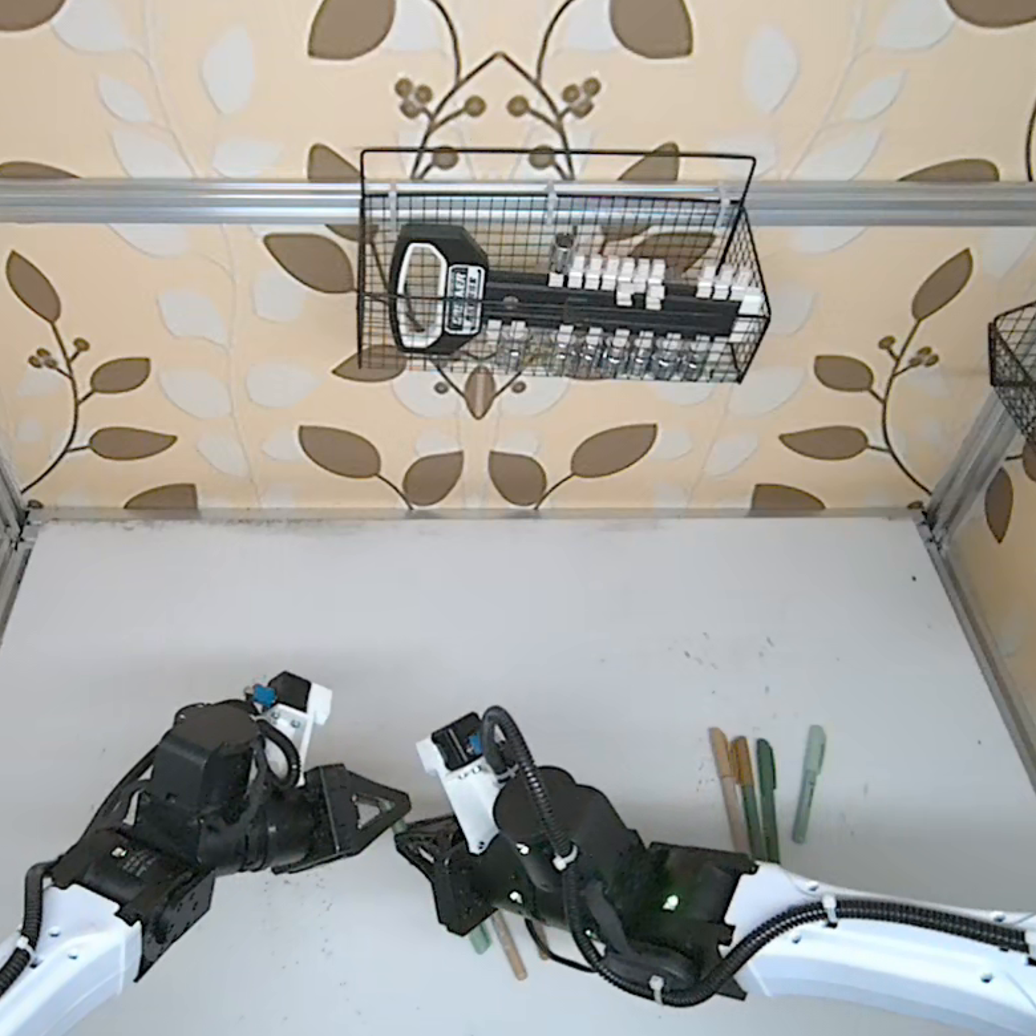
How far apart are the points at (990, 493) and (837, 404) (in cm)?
23.9
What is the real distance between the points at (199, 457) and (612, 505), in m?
0.528
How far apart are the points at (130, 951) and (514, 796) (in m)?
0.247
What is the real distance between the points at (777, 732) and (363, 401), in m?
0.593
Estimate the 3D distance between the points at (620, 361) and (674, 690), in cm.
36.9
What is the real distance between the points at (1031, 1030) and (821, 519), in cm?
89.2
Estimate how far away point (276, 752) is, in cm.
71.8
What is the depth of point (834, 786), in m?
0.991
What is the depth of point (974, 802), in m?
0.984
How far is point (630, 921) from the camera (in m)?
0.597
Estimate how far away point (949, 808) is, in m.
0.979
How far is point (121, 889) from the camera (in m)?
0.586
